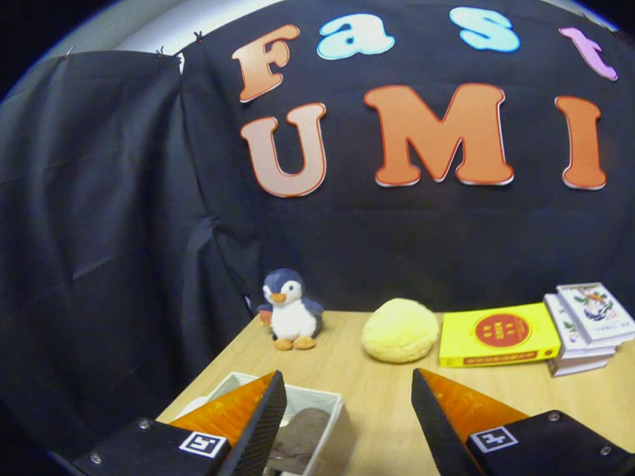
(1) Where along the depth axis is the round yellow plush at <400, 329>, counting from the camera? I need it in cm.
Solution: Around 49.4 centimetres
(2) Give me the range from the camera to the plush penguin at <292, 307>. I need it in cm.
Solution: Around 63.8 centimetres
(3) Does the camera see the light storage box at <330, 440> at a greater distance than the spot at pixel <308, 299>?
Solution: No
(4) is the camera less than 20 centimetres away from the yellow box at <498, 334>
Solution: No
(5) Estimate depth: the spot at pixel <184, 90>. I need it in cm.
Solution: Around 89.6 centimetres
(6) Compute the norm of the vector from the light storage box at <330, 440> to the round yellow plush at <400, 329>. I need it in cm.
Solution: Around 31.0 centimetres
